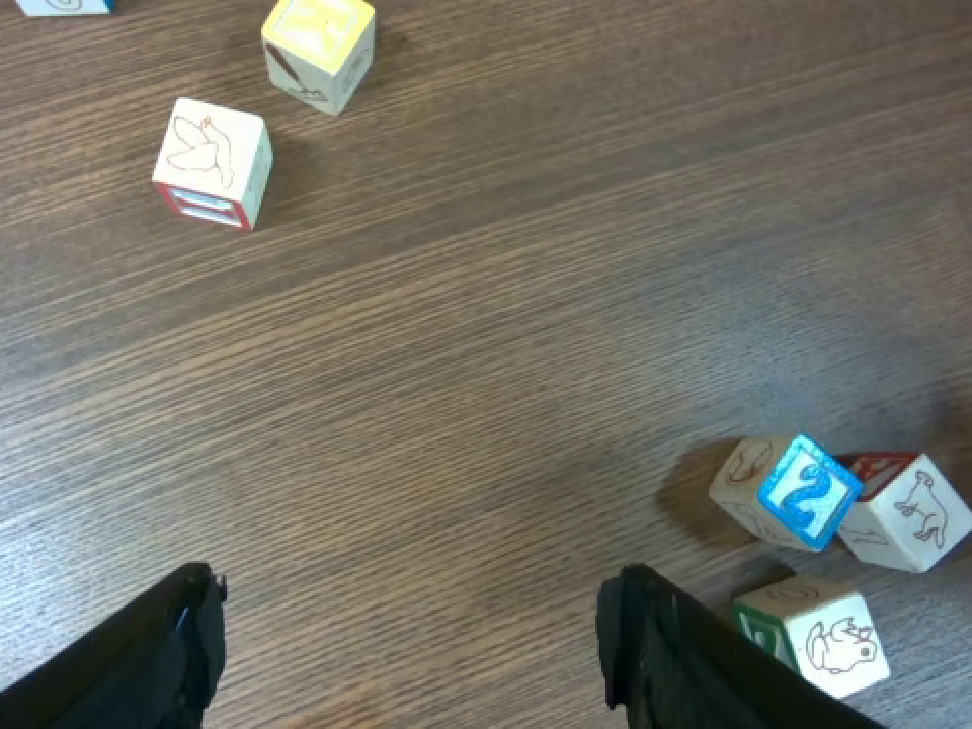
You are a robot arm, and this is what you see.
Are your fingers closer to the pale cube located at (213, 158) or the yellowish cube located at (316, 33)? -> pale cube
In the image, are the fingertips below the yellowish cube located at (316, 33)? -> yes
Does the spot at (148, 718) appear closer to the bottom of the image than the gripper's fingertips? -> yes
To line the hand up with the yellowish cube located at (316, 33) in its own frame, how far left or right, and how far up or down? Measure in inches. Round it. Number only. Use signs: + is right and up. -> [-1, 3]
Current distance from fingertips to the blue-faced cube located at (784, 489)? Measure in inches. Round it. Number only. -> 7
